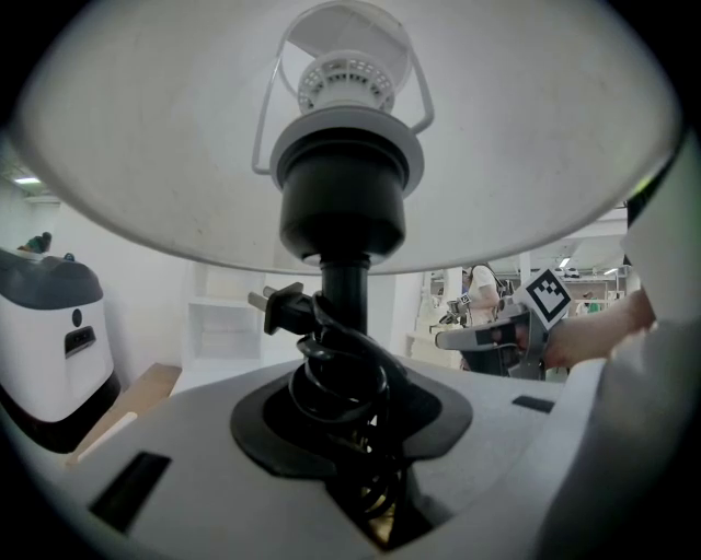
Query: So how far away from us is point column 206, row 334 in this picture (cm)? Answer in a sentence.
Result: In this image, the depth of point column 206, row 334 is roughly 60.3 centimeters.
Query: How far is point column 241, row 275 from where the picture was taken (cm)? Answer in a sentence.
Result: Point column 241, row 275 lies at roughly 71.6 centimeters from the camera.
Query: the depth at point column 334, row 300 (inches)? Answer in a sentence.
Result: Point column 334, row 300 lies at roughly 3.5 inches from the camera.
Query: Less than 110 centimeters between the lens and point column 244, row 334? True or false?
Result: true
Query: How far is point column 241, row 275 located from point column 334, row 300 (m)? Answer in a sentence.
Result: A straight line from point column 241, row 275 to point column 334, row 300 would be 0.816 meters long.
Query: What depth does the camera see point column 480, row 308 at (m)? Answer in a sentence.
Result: The estimated depth of point column 480, row 308 from the camera is 1.019 meters.
